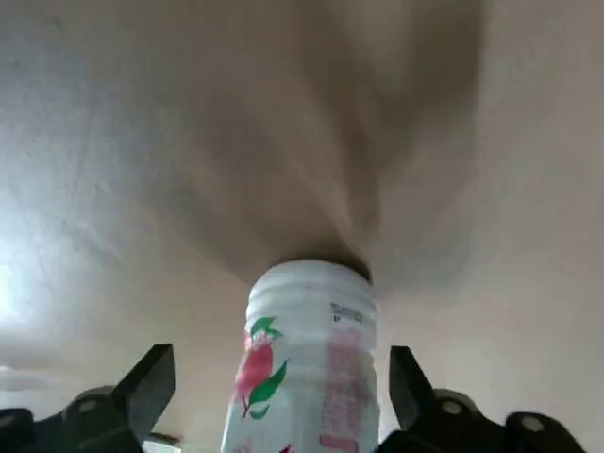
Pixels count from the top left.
My fingers reach the bottle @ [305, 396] once I move 0.9 cm to the right, 0.7 cm down and 2.4 cm back.
